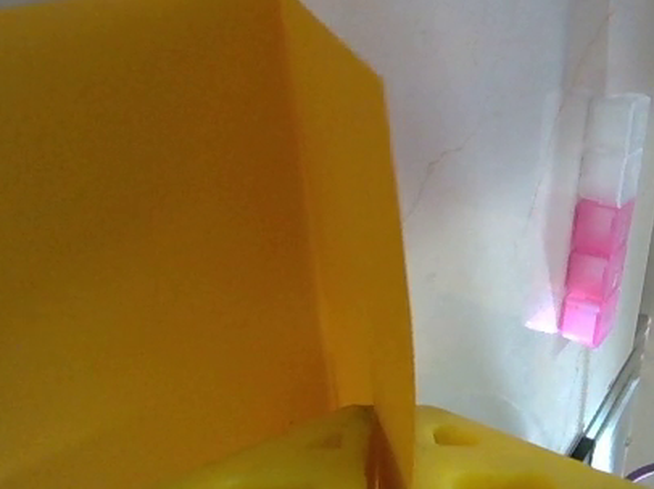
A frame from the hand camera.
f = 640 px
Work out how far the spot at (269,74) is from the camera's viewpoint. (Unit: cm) 13.4 cm
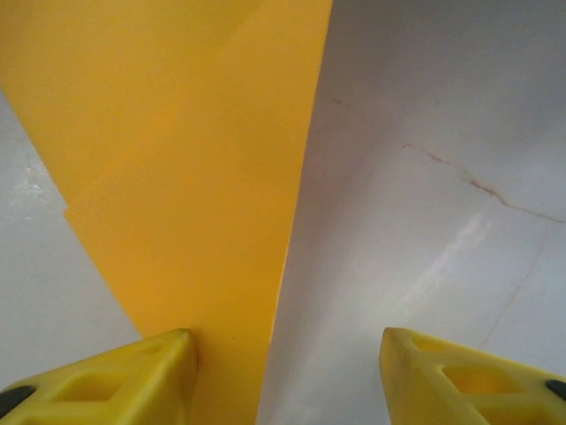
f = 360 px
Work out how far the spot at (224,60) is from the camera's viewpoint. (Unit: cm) 10.7 cm
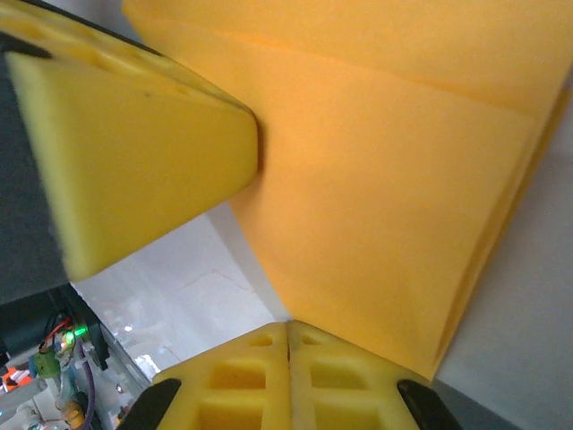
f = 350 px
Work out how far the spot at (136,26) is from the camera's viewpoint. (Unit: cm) 9.3 cm
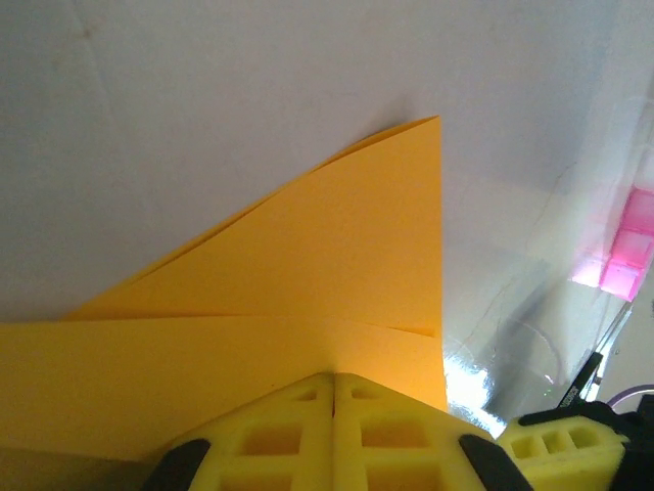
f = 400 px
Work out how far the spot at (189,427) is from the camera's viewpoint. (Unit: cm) 6.8 cm
